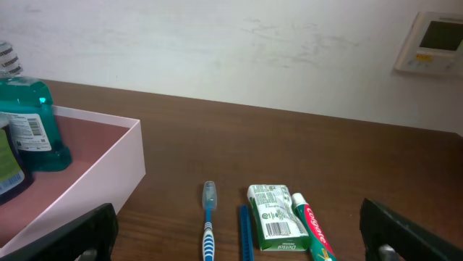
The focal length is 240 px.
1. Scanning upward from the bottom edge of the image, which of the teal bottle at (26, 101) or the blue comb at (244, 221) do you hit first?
the blue comb
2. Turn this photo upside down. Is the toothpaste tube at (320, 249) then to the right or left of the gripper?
left
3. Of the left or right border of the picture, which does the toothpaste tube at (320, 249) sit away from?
left
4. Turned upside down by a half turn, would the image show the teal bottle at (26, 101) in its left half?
no
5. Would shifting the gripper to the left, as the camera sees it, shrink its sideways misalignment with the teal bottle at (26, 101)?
yes
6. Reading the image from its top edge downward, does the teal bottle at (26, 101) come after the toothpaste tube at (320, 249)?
no
